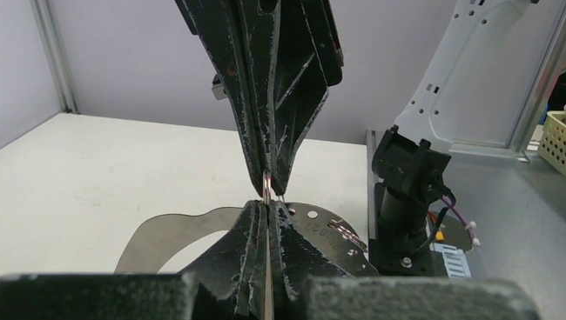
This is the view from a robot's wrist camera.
farthest of the spot at column 348, row 202 and the spot at column 309, row 273 - the spot at column 348, row 202
farthest of the spot at column 335, row 190 and the spot at column 487, row 65 - the spot at column 335, row 190
farthest of the spot at column 121, row 253 and the spot at column 544, row 53 - the spot at column 544, row 53
point-to-point distance the spot at column 1, row 83–the spot at column 121, row 253 - 50.1 cm
